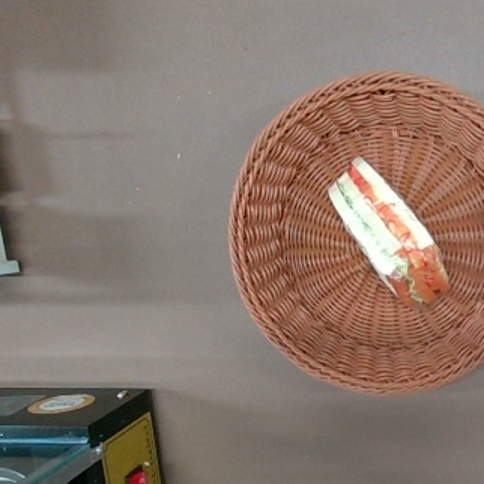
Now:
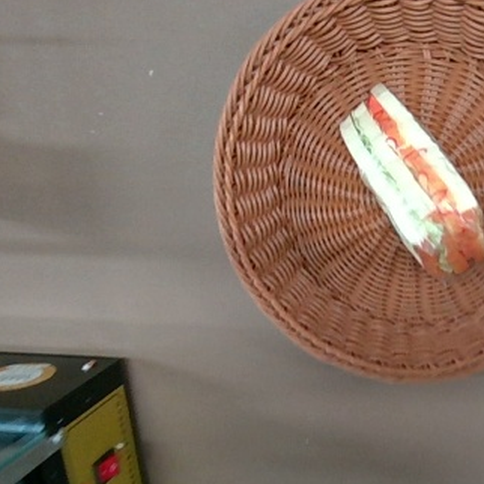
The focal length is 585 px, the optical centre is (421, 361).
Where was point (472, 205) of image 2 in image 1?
[430, 242]
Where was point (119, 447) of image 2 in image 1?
[146, 464]
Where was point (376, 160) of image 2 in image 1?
[356, 213]
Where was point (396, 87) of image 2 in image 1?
[371, 159]
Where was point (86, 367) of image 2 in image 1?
[120, 395]
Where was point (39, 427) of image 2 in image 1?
[85, 440]
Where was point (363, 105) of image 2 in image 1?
[345, 174]
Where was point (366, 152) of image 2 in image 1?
[348, 208]
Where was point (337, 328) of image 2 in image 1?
[330, 353]
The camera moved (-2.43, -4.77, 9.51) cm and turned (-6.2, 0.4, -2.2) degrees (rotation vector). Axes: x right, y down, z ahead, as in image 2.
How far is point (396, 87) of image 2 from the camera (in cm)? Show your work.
Same point in image 1: (371, 159)
Lens distortion: small
With the camera's turn undone = (371, 159) rotated by (6.2, -0.4, 2.2) degrees = (374, 83)
Parallax in x = 374 − 396 = -22 px
Pixels from centre = 374 − 421 = -47 px
Depth = (focal length × move right − pixels from centre × move ahead) ÷ parallax = (585 × (-2.43) − (-47) × 9.51) ÷ (-22) = (-1421.55 − (-446.97)) ÷ (-22) = -974.58 ÷ (-22) = 44.3 cm
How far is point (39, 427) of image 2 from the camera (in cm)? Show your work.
Same point in image 1: (85, 440)
Lens distortion: small
With the camera's turn undone = (85, 440) rotated by (6.2, -0.4, 2.2) degrees = (81, 363)
Parallax in y = 363 − 427 = -64 px
Pixels from centre = 363 − 361 = 2 px
Depth = (focal length × move down − pixels from centre × move ahead) ÷ parallax = (585 × (-4.77) − 2 × 9.51) ÷ (-64) = (-2790.45 − 19.02) ÷ (-64) = -2809.47 ÷ (-64) = 43.9 cm
